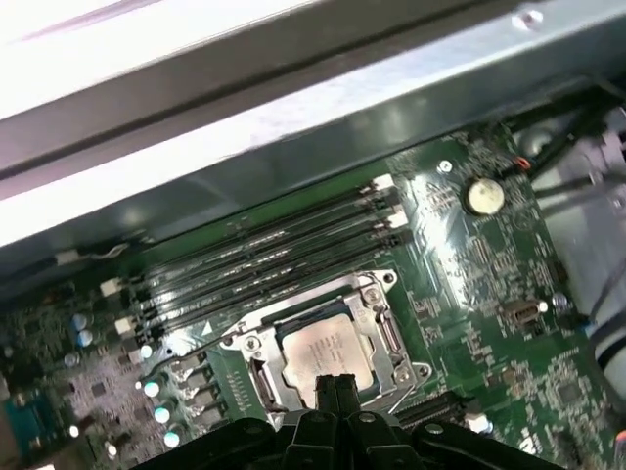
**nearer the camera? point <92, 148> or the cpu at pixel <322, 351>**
point <92, 148>

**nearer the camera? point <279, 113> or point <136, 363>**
point <279, 113>

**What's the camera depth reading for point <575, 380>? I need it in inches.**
8.7

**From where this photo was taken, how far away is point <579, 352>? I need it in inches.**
8.7

